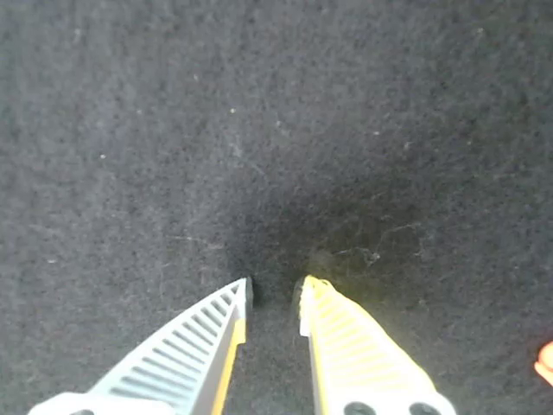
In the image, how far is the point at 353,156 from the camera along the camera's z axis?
0.382ft

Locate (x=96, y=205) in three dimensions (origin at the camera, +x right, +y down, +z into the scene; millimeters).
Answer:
(-56, 1, 129)

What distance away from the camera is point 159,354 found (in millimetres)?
87

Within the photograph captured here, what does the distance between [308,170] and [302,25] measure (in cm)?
4.0

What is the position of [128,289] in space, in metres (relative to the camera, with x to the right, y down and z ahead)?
(-0.050, 0.031, 0.143)

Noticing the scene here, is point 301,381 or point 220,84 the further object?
point 301,381

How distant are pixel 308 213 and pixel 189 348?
56 millimetres

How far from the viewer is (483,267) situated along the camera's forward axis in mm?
132

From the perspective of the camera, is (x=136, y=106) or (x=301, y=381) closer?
(x=136, y=106)

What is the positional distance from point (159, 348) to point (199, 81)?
0.231ft

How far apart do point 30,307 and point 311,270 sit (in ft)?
0.352

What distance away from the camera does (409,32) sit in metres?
0.101

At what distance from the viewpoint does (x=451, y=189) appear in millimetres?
120

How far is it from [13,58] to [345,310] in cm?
11.4

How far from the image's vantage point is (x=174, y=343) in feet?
0.298

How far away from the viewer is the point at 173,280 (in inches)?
5.51

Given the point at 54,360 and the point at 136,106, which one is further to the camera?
the point at 54,360

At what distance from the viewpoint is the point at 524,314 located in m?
0.140

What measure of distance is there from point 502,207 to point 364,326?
0.204ft

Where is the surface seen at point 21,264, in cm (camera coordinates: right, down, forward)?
(-8.8, 2.2, 14.1)

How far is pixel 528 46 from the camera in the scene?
0.101 m
